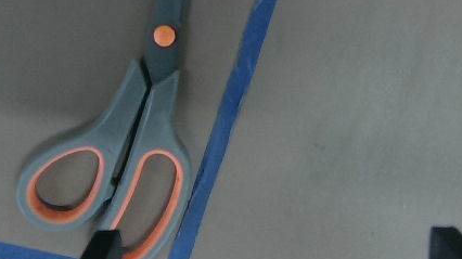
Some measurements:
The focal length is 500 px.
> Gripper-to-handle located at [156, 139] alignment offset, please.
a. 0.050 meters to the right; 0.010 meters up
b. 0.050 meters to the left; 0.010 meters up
b
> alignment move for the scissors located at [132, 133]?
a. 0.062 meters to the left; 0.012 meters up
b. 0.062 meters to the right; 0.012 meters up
a
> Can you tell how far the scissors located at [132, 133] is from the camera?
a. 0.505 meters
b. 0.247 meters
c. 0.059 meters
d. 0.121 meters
b
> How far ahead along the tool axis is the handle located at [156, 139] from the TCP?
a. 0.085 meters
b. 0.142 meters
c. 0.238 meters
a
